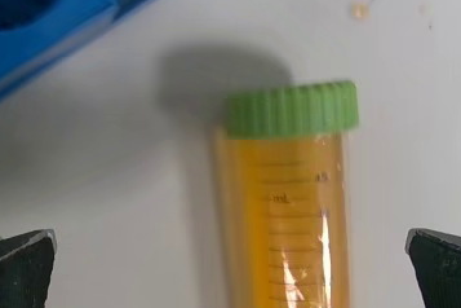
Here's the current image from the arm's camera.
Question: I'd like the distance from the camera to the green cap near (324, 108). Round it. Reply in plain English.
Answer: The photo places the green cap near (324, 108) at a depth of 0.13 metres.

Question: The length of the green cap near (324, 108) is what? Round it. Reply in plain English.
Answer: At full length, the green cap near (324, 108) measures close to 0.03 metres.

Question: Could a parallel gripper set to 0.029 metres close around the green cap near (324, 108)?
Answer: Yep.

